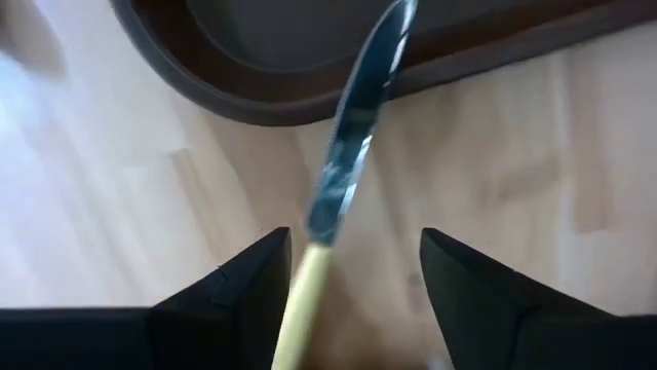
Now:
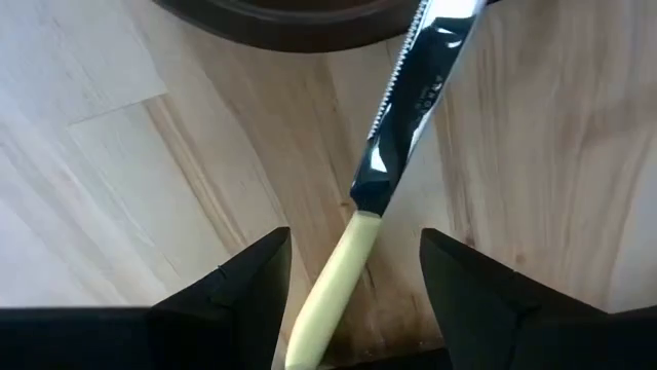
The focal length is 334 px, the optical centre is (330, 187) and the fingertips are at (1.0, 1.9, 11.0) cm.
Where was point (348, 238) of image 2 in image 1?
[306, 263]
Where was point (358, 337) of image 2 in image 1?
[327, 365]
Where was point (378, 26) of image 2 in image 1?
[325, 107]
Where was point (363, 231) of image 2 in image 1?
[318, 258]
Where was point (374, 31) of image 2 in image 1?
[323, 111]
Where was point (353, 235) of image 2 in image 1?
[310, 261]
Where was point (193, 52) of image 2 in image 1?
[207, 122]
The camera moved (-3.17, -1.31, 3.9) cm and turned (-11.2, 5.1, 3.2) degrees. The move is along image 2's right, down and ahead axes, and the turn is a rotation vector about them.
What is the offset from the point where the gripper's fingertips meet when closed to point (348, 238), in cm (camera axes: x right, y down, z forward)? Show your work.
Same point in image 1: (306, 263)
Lens distortion: small
Without the rotation = (306, 263) rotated by (11.2, -5.1, -3.2) degrees = (279, 199)
Disparity in x = 279 − 348 = -69 px
Pixels from centre = 279 − 330 = -51 px
Depth = (focal length × move right − pixels from centre × move ahead) / disparity = (334 × (-3.17) − (-51) × 3.9) / (-69) = (-1058.78 − (-198.9)) / (-69) = -859.88 / (-69) = 12.5 cm
Right of the camera = (x − centre x) × depth / focal length = (348 − 330) × 12.5 / 334 = 0.7 cm
Down from the camera = (y − centre y) × depth / focal length = (238 − 187) × 12.5 / 334 = 1.9 cm
From the fingertips = (right, down, depth) − fingertips = (0.7, 1.9, 12.5) − (1.0, 1.9, 11.0) = (-0.3, 0.0, 1.5) cm
Between the fingers? maybe
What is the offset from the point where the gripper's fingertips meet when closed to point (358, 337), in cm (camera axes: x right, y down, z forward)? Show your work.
Same point in image 1: (327, 365)
Lens distortion: small
Without the rotation = (327, 365) rotated by (11.2, -5.1, -3.2) degrees = (306, 289)
Disparity in x = 306 − 358 = -52 px
Pixels from centre = 306 − 330 = -24 px
Depth = (focal length × move right − pixels from centre × move ahead) / disparity = (334 × (-3.17) − (-24) × 3.9) / (-52) = (-1058.78 − (-93.6)) / (-52) = -965.18 / (-52) = 18.6 cm
Right of the camera = (x − centre x) × depth / focal length = (358 − 330) × 18.6 / 334 = 1.6 cm
Down from the camera = (y − centre y) × depth / focal length = (337 − 187) × 18.6 / 334 = 8.4 cm
From the fingertips = (right, down, depth) − fingertips = (1.6, 8.4, 18.6) − (1.0, 1.9, 11.0) = (0.6, 6.5, 7.6) cm
Between the fingers? no
